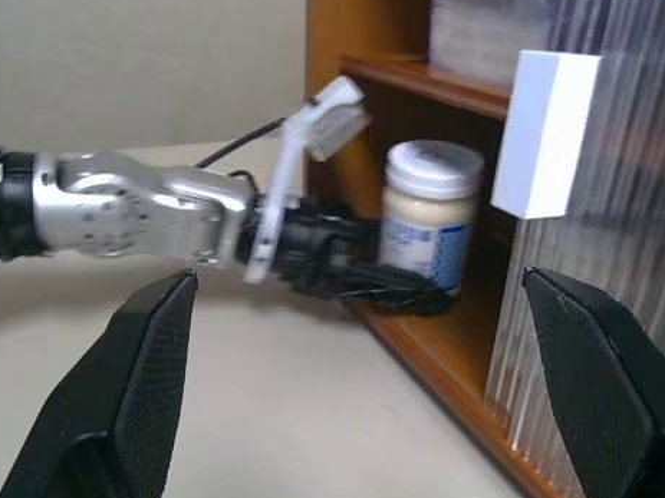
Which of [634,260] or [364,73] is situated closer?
[634,260]

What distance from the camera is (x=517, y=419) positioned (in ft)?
0.834

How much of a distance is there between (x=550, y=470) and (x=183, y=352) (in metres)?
0.208

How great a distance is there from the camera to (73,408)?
6.8cm

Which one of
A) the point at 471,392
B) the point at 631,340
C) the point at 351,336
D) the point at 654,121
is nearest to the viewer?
the point at 631,340

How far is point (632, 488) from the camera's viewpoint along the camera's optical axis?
7.1 centimetres

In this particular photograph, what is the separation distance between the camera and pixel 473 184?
32.2 cm

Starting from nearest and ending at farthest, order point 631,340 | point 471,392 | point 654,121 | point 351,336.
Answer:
point 631,340 < point 654,121 < point 471,392 < point 351,336

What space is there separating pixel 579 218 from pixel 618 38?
62 mm

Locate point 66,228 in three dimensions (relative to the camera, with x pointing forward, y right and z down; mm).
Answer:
(299, -143, -11)

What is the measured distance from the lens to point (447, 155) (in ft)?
1.111

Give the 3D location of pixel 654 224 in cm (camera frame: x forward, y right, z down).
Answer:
(18.4, 10.3, -0.8)

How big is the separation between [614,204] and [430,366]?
0.146m

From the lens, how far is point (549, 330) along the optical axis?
10.1 centimetres

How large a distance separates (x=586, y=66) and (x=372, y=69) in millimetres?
174

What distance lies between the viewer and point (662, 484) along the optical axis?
69 mm

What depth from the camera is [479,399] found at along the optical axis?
0.921ft

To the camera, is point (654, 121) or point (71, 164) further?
point (71, 164)

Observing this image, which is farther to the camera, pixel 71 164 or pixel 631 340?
pixel 71 164

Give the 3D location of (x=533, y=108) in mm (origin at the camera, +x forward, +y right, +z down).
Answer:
(196, 69, -48)

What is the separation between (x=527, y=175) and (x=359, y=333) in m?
0.200

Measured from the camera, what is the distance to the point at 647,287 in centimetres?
19.0

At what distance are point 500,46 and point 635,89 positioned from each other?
0.399 ft
